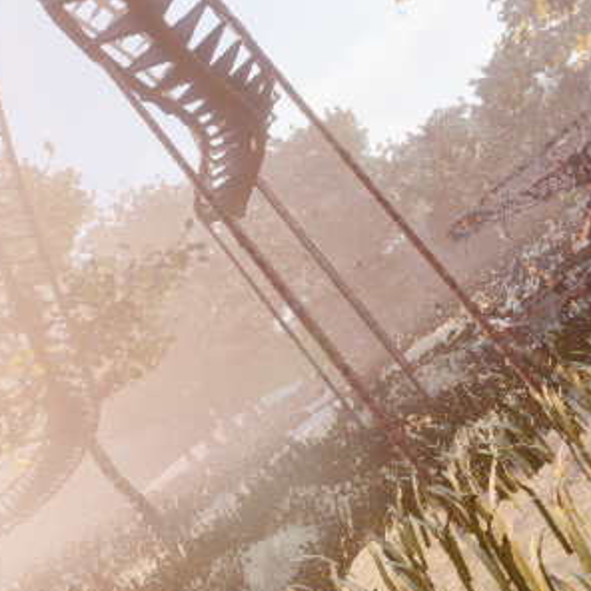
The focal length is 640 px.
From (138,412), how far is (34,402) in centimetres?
4857

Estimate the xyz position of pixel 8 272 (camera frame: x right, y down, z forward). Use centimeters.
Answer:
(-1010, -95, 2307)

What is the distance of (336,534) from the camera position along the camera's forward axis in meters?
16.3

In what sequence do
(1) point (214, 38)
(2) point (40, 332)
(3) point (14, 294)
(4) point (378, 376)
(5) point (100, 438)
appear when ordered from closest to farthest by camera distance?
(1) point (214, 38) → (3) point (14, 294) → (2) point (40, 332) → (4) point (378, 376) → (5) point (100, 438)

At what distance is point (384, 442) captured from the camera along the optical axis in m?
20.9

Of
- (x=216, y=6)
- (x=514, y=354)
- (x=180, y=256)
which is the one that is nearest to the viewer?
(x=514, y=354)

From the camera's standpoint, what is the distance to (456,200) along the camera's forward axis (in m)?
63.4

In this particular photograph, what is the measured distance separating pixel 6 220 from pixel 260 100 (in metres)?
17.4

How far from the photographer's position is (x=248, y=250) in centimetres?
1008

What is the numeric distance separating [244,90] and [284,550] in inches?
426

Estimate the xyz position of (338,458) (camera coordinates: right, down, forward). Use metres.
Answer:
(1.37, 4.94, 20.42)

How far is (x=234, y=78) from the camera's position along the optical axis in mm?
12969

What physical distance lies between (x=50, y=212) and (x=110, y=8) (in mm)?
10030

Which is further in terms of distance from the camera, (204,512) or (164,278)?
(204,512)

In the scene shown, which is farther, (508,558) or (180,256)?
(180,256)

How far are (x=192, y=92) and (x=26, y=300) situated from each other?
14847mm

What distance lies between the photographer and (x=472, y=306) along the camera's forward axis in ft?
31.3

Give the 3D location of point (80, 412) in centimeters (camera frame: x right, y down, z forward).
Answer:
(-911, 480, 2829)

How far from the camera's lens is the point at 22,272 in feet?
90.1

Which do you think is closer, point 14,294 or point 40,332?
point 14,294

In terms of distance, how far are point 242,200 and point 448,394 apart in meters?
8.77

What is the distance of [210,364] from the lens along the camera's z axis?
78789mm

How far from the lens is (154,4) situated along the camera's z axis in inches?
378
